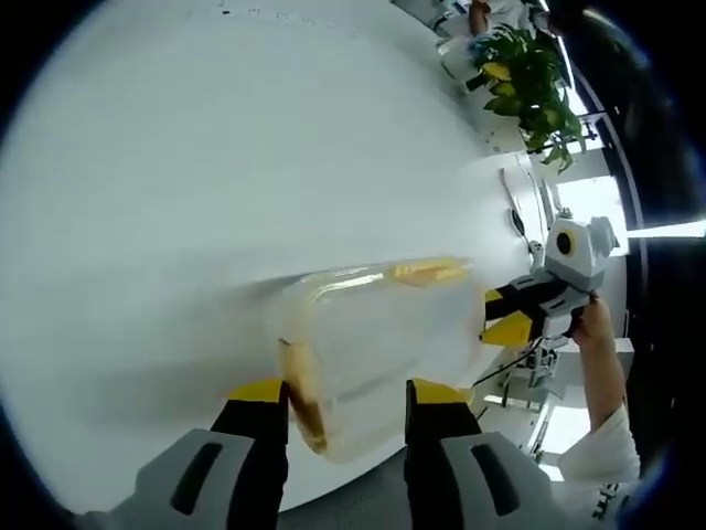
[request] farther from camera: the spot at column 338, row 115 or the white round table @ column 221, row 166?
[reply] the spot at column 338, row 115
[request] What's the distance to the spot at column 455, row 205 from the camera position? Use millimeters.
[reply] 303 millimetres
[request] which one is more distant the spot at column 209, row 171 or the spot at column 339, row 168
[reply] the spot at column 339, row 168
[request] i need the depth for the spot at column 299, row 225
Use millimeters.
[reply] 171 millimetres
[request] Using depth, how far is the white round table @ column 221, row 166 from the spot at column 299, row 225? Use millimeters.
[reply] 77 millimetres
